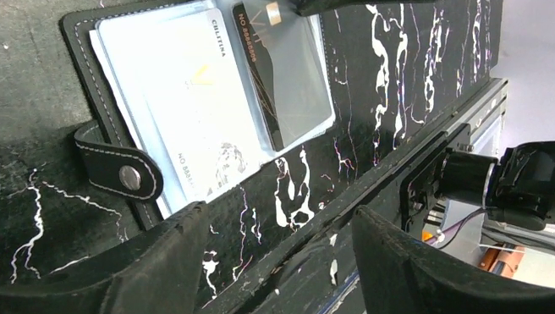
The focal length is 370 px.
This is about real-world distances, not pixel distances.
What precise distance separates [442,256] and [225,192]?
147 millimetres

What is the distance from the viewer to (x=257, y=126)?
20.9 cm

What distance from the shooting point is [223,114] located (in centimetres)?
19.3

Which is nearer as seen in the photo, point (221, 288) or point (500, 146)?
point (221, 288)

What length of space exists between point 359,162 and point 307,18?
14.9 cm

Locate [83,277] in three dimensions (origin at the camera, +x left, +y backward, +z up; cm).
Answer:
(3.9, -7.4, -2.4)

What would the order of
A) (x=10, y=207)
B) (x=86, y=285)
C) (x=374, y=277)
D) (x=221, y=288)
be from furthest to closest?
(x=221, y=288) > (x=10, y=207) > (x=374, y=277) > (x=86, y=285)

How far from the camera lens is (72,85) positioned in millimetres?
149

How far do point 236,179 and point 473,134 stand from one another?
47.4 centimetres

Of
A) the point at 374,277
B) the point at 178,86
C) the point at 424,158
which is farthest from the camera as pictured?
the point at 424,158

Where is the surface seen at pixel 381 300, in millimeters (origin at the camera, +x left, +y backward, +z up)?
(-30, -102, -41)

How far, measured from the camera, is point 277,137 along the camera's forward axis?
22.1 centimetres

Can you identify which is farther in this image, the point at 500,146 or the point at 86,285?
the point at 500,146

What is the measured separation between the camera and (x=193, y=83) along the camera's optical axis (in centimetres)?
17.8

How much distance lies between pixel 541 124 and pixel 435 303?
0.708 m

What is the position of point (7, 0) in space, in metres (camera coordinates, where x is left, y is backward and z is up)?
(0.095, -0.130, 0.055)

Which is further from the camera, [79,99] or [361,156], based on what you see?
[361,156]

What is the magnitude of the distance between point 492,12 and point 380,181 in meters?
0.360

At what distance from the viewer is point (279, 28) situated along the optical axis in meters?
0.205

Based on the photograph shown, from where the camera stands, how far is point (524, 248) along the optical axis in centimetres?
69.2

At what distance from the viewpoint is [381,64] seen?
324mm

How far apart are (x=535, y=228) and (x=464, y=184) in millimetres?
84

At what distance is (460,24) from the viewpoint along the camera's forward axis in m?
0.447
